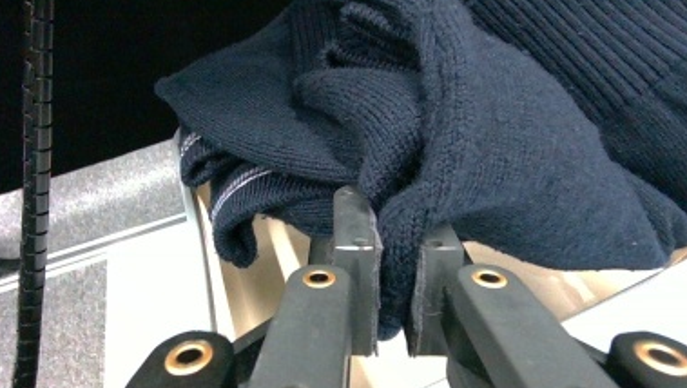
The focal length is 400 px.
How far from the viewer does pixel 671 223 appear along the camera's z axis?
0.143 m

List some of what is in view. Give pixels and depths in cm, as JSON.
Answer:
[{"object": "garment", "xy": [506, 127], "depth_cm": 9.1}]

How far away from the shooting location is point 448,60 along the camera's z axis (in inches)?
3.55

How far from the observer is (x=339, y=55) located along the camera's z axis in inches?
5.00

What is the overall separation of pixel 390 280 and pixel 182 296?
20.6cm

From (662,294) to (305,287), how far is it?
255 mm

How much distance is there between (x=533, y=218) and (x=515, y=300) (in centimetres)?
3.8

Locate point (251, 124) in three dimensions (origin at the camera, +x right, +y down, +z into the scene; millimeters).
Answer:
(-29, -22, 124)

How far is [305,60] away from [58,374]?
105.9cm

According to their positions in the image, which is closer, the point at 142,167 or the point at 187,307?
the point at 187,307

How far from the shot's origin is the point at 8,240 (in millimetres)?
1164

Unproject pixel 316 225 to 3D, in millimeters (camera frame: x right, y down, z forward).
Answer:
(-9, 10, 129)

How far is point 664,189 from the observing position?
0.149 m

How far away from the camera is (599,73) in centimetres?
14.2

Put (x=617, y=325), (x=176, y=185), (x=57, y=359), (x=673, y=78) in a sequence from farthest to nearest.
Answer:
1. (x=176, y=185)
2. (x=57, y=359)
3. (x=617, y=325)
4. (x=673, y=78)

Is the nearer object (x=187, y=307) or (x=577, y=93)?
(x=577, y=93)

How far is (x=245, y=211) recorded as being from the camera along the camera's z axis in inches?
4.77

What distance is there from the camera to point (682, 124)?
14.1 cm
